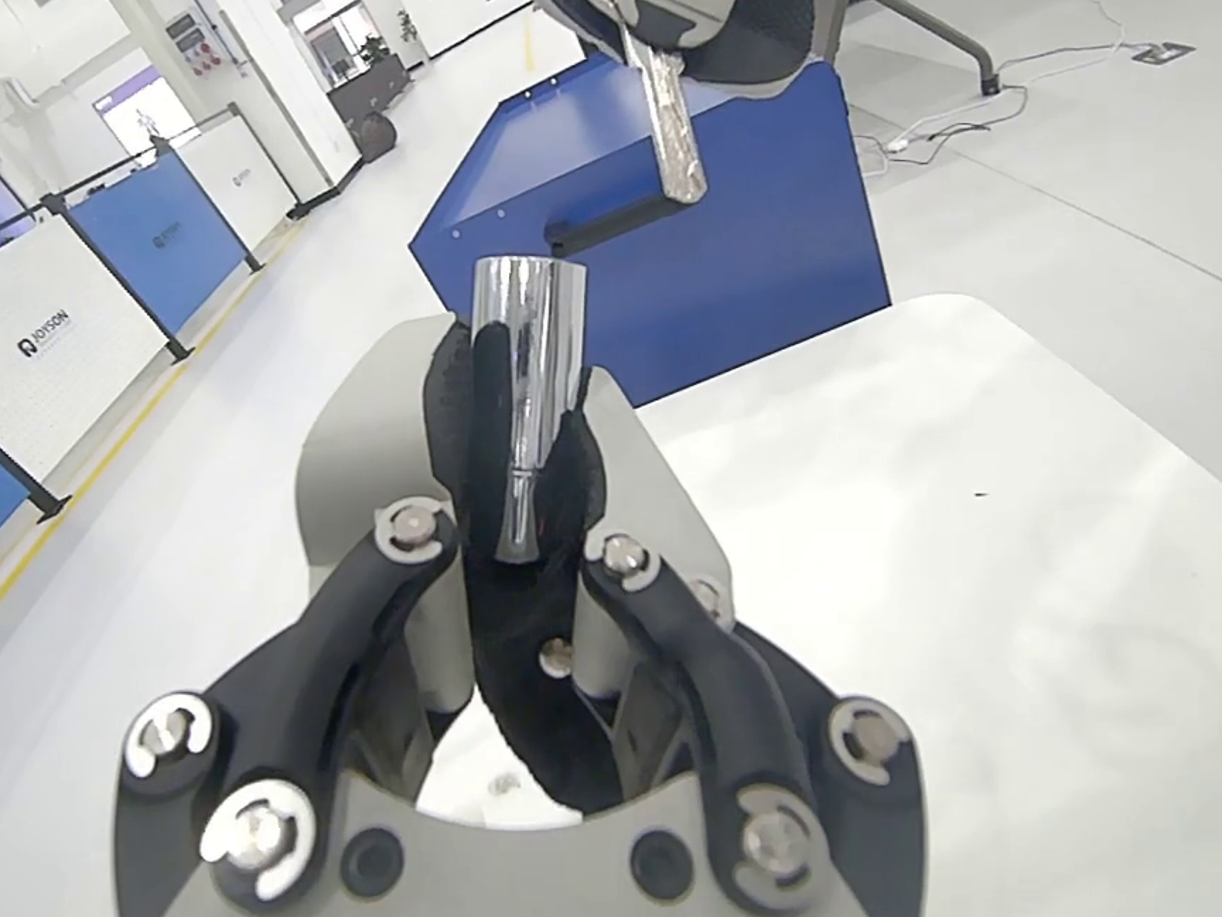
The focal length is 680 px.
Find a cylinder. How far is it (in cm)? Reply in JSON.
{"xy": [525, 295], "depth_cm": 11.5}
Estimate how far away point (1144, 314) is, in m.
1.203
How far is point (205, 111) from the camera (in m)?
5.375
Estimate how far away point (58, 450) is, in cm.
330.6
